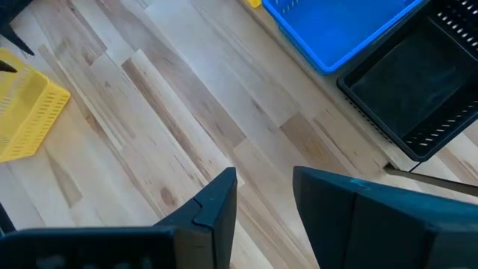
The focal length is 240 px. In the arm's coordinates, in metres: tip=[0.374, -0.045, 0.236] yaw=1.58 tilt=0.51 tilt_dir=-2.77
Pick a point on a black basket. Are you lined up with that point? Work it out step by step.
Black basket: at (411, 87)
Where the gripper would land: (285, 167)
Gap right in the image ≈ 0.157 m
Gap up in the image ≈ 0.101 m
Image right, in the arm's axes = (cos(yaw), sin(yaw)) = (cos(1.58), sin(1.58)) = (-0.009, 1.000)
Image up, in the arm's axes = (-sin(yaw), cos(yaw)) = (-1.000, -0.009)
Move = gap right × image right + gap up × image up = 0.157 × (-0.009, 1.000) + 0.101 × (-1.000, -0.009) = (-0.102, 0.156) m
New position = tip + move = (0.374, -0.045) + (-0.102, 0.156) = (0.272, 0.111) m
Distance to move = √((-0.102)² + 0.156²) = 0.186 m
Lined up (within 0.02 m)? 0.186 ≥ 0.02, so no
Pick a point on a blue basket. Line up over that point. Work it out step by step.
Blue basket: at (331, 27)
Where the gripper would land: (285, 167)
Gap right in the image ≈ 0.067 m
Gap up in the image ≈ 0.191 m
Image right, in the arm's axes = (cos(yaw), sin(yaw)) = (cos(1.58), sin(1.58)) = (-0.009, 1.000)
Image up, in the arm's axes = (-sin(yaw), cos(yaw)) = (-1.000, -0.009)
Move = gap right × image right + gap up × image up = 0.067 × (-0.009, 1.000) + 0.191 × (-1.000, -0.009) = (-0.192, 0.065) m
New position = tip + move = (0.374, -0.045) + (-0.192, 0.065) = (0.182, 0.020) m
Distance to move = √((-0.192)² + 0.065²) = 0.203 m
Already lined up (within 0.02 m)? 0.203 ≥ 0.02, so no
